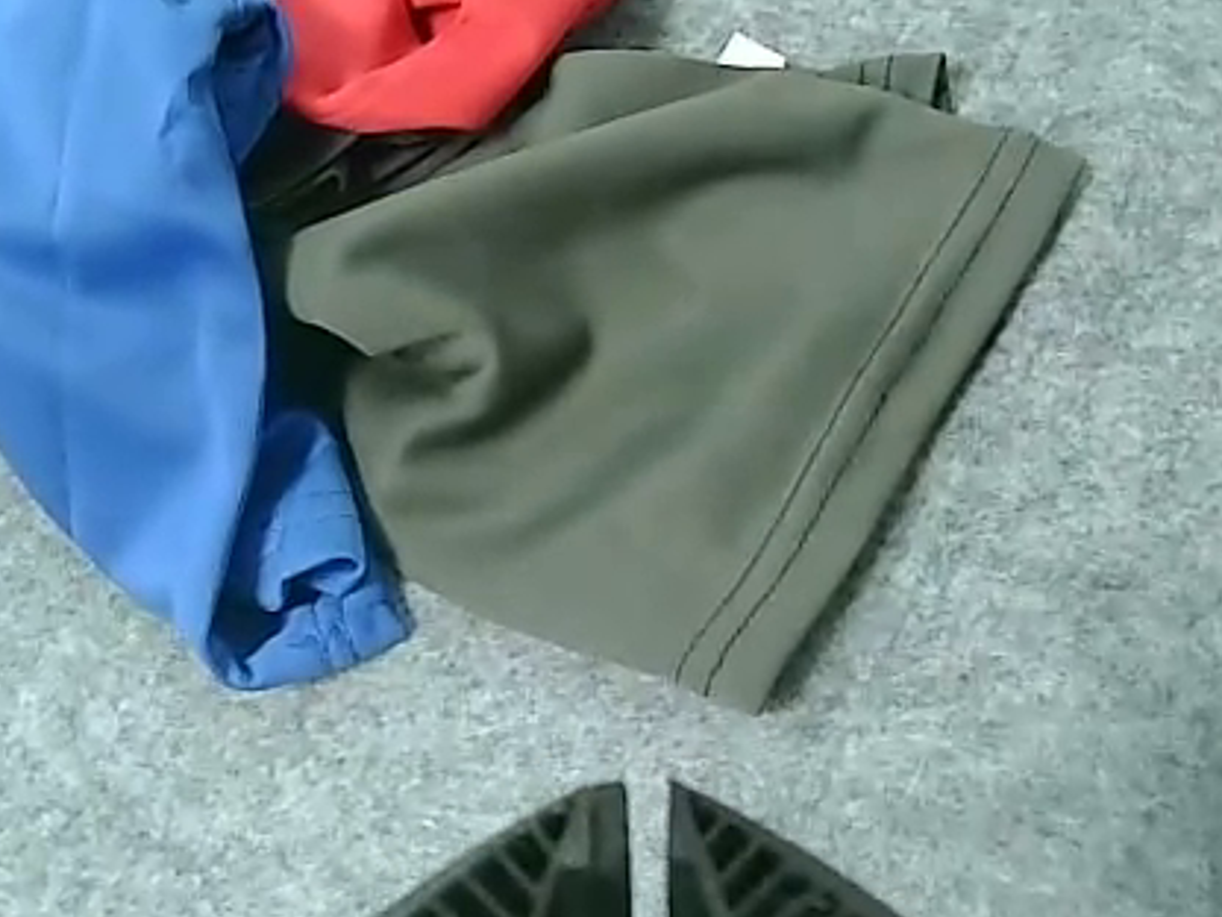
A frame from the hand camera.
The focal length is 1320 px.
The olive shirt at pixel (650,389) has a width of 14 cm.
